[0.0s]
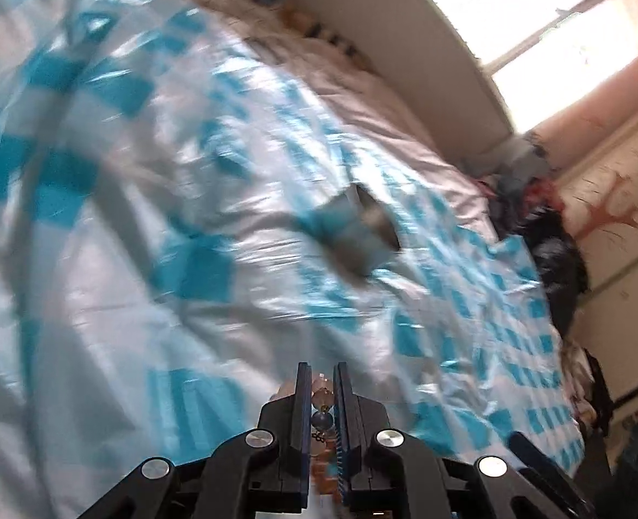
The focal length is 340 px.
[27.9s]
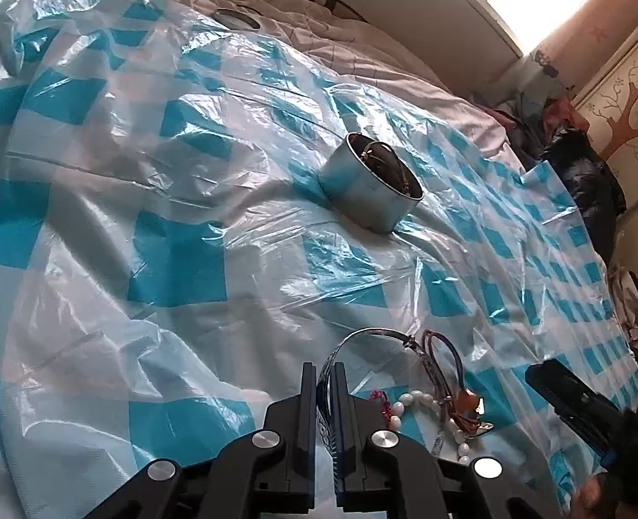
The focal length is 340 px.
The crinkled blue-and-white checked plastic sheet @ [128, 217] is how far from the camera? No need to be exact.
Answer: about 164 mm
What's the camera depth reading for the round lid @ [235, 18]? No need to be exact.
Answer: about 526 mm
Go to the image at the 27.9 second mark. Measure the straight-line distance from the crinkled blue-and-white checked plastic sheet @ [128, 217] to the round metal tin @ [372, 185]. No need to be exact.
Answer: about 196 mm
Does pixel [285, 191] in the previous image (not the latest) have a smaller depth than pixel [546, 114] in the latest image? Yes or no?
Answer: yes
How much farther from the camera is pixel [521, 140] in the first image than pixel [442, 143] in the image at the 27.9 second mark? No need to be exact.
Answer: 624 mm
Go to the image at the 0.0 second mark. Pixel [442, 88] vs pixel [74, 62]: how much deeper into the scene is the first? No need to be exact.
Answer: about 943 mm
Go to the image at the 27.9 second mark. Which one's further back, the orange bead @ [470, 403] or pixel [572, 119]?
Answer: pixel [572, 119]
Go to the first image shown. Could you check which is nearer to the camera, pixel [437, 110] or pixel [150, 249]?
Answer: pixel [150, 249]
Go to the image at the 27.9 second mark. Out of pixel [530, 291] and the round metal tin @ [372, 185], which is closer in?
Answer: the round metal tin @ [372, 185]
